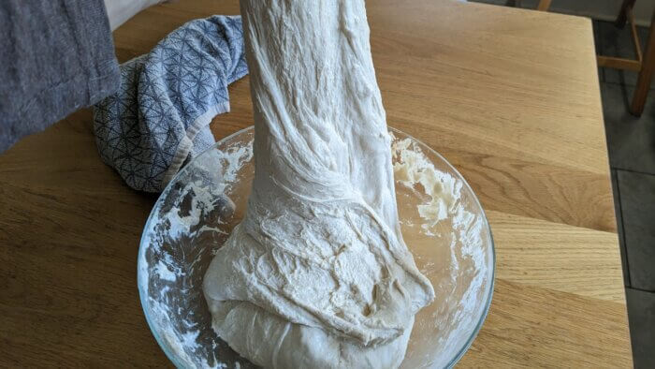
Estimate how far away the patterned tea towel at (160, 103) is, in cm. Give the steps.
Edges: (101, 156), (242, 26)
Physical span ≈ 22.0 cm
Span in the image = √((242 − 101)² + (156 − 26)²) = 192 px
Focal length ≈ 530 px
Distance = focal length × physical span ÷ span in the image = 530 × 22.0 ÷ 192 = 60.7 cm
